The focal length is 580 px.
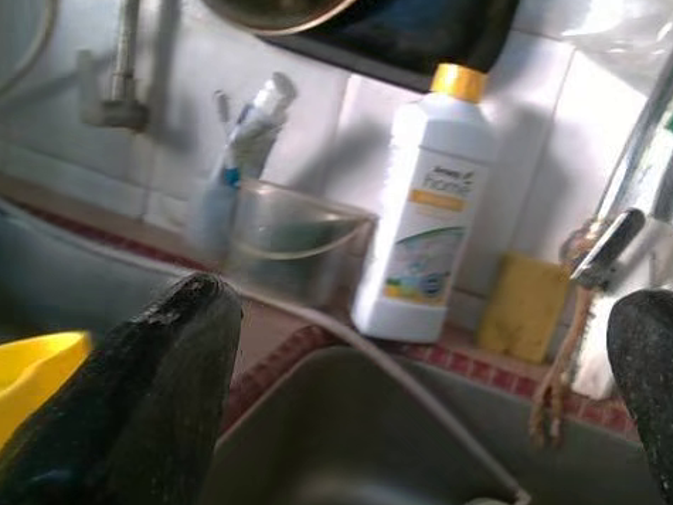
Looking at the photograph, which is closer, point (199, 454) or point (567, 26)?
point (199, 454)

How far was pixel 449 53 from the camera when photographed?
0.47 m

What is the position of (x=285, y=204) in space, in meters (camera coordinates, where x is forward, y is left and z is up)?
(0.456, 0.039, 0.037)

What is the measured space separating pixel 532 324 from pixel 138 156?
0.44 m

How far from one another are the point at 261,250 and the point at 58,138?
0.33m

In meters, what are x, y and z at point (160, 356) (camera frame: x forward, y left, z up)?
(0.070, 0.021, -0.013)

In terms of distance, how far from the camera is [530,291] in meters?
0.49

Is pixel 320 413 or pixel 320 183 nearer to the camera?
pixel 320 413

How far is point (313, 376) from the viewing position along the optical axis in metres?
0.46

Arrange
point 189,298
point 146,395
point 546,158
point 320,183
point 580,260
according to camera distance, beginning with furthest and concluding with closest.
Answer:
point 320,183
point 546,158
point 580,260
point 189,298
point 146,395

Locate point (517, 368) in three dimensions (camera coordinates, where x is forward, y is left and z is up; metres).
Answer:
(0.489, -0.160, -0.102)

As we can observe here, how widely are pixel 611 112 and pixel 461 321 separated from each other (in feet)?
0.74

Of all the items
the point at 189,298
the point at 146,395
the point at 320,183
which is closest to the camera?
the point at 146,395

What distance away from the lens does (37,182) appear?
2.199 feet

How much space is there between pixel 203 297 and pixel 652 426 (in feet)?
0.24

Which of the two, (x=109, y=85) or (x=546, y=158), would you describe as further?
(x=109, y=85)

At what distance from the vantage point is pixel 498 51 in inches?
18.98

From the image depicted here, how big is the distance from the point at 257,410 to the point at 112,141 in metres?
0.40

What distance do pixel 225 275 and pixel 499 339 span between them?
0.821ft

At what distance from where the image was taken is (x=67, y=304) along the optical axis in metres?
0.57

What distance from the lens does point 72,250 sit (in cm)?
55.9

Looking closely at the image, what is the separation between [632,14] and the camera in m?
0.45

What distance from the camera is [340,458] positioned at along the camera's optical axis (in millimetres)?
497
